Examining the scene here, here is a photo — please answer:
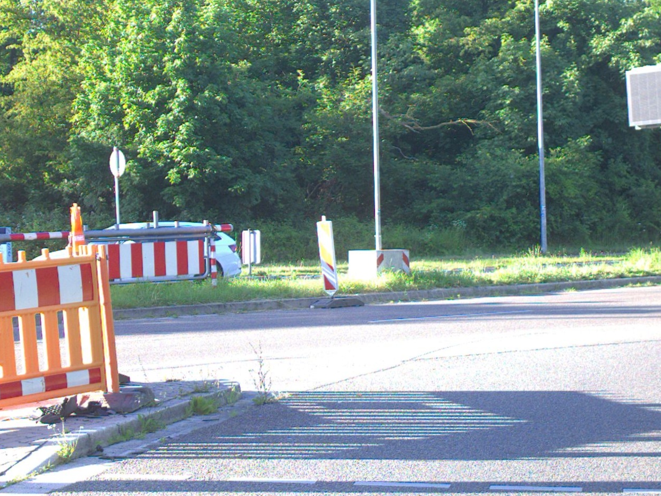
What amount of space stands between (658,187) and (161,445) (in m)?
53.5

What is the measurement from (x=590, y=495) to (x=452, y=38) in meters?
62.0

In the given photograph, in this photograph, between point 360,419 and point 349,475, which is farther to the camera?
point 360,419

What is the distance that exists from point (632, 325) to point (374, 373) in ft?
21.3

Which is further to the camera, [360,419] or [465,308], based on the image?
[465,308]

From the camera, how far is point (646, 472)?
10351mm

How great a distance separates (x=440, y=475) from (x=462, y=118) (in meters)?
62.6

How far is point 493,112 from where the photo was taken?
214ft

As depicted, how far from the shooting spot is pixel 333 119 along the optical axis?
64.2 metres

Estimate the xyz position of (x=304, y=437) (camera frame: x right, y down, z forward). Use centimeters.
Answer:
(-16, 121, 1171)

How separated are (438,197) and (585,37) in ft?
31.0

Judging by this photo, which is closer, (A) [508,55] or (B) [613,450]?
(B) [613,450]

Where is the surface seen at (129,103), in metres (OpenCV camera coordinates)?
(-6.25, -4.46, 56.35)

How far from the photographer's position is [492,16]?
67.6 m

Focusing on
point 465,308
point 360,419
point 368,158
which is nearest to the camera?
point 360,419

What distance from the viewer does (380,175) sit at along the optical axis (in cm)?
6031

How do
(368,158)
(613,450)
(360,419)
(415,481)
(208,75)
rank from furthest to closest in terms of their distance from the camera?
(368,158) → (208,75) → (360,419) → (613,450) → (415,481)

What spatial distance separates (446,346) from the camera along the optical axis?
18706 millimetres

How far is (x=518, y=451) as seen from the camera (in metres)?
11.1

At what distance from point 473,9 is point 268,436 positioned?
5786 cm

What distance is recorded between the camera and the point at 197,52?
181ft

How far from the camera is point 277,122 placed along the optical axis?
5715 centimetres

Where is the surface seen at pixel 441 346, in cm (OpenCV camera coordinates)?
(115, 101, 1899)
